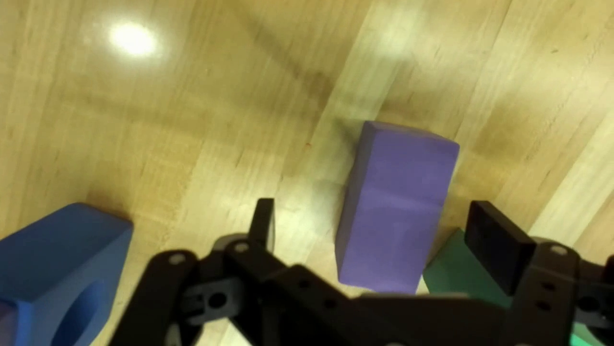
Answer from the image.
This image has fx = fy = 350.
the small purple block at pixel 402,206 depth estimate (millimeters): 160
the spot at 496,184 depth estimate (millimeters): 196
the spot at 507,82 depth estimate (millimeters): 181
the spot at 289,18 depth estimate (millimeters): 176
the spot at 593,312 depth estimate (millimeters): 112
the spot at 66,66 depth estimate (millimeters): 185
